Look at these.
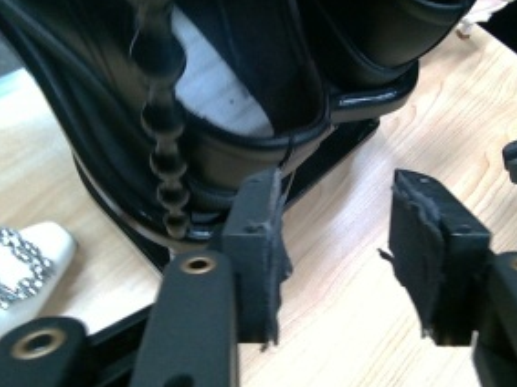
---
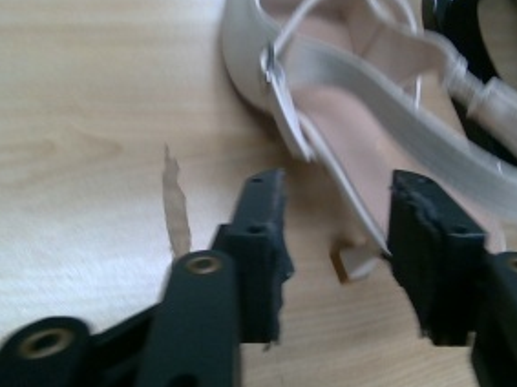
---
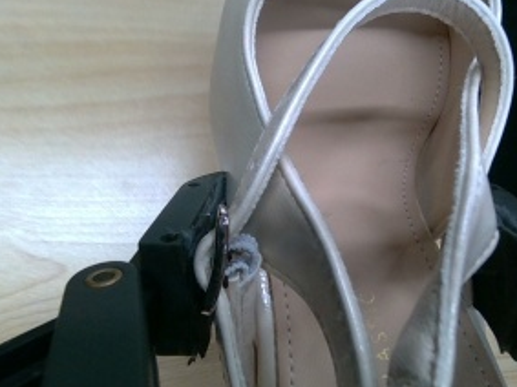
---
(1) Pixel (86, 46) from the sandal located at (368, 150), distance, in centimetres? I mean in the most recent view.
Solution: Approximately 13.2 centimetres
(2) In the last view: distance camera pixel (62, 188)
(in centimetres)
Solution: Approximately 16.7 centimetres
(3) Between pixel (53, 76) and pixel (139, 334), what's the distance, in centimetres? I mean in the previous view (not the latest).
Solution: Approximately 15.5 centimetres
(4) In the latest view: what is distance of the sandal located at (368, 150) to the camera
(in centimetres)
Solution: Approximately 13.7 centimetres
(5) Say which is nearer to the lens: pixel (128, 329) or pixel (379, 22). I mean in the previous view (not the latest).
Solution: Pixel (128, 329)
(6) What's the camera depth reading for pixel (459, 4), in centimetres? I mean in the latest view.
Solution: Approximately 8.9 centimetres
